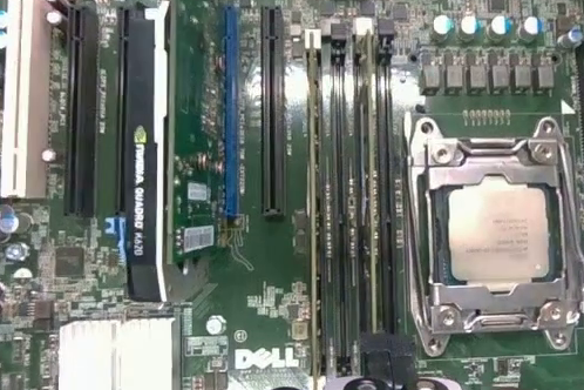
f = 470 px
[request] If the robot finishes with the black graphics card at pixel (142, 148) and moves on to the square metal-topped processor at pixel (500, 229), is its sideways motion in the image to the right or left?
[reply] right
[request] After exchanging the two side halves of this picture, would the left half contain the finned heat sink at pixel (116, 370)?
[reply] no
[request] To drop the finned heat sink at pixel (116, 370) out of the shot soonest, which way should the camera pan, right or left?
[reply] right
[request] If a ripple spread out evenly in all directions from the camera, which object would it pass first, the square metal-topped processor at pixel (500, 229) or the black graphics card at pixel (142, 148)?
[reply] the black graphics card
[request] Towing the black graphics card at pixel (142, 148) and the square metal-topped processor at pixel (500, 229) away from the lens together, is the square metal-topped processor at pixel (500, 229) the trailing one?
[reply] no
[request] From the camera's view, which of the two is not the leftmost: the square metal-topped processor at pixel (500, 229) or the black graphics card at pixel (142, 148)?
[reply] the square metal-topped processor
